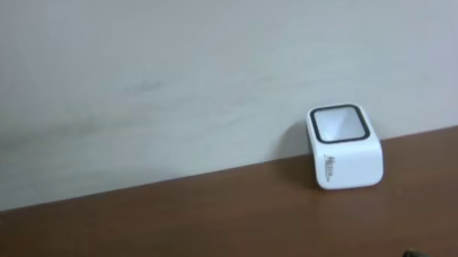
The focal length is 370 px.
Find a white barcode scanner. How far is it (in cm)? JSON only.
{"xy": [345, 145], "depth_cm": 51.0}
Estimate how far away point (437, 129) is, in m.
0.639
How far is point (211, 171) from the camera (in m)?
0.662
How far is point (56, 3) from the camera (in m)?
0.552
